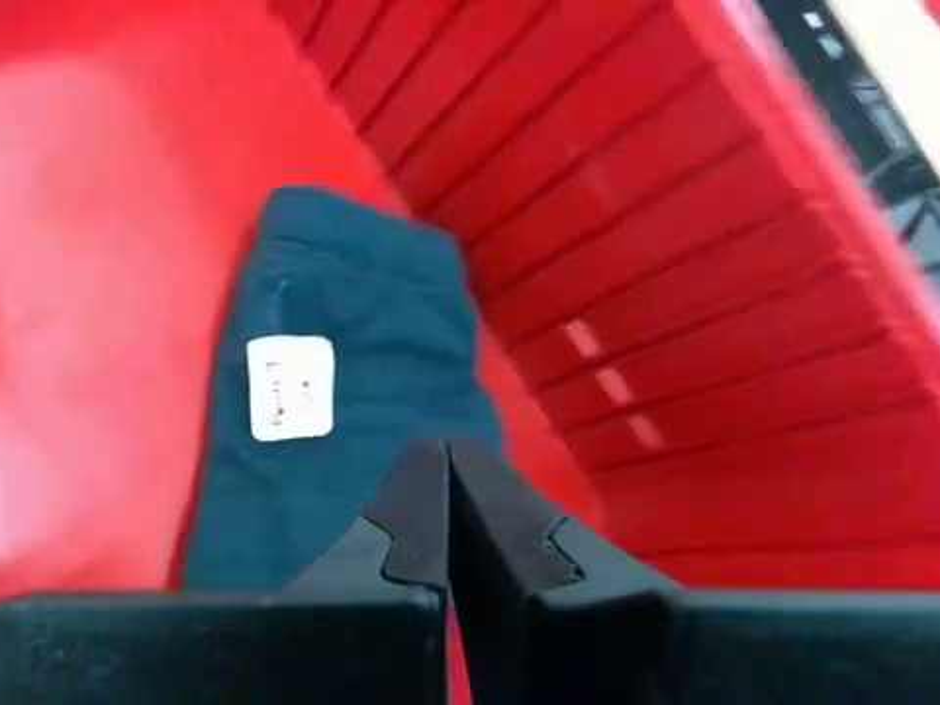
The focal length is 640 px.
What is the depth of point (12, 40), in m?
0.293
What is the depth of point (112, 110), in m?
0.310
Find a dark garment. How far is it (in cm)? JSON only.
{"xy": [351, 275], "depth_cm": 31.4}
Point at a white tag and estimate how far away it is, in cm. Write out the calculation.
Pixel: (290, 361)
Edges: (290, 335), (290, 437)
Size in pixels = 437 - 335 = 102 px
True size ≈ 4.6 cm
Distance = focal length * true size / size in pixels = 640 * 4.6 / 102 = 28.9 cm
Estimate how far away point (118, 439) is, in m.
0.273
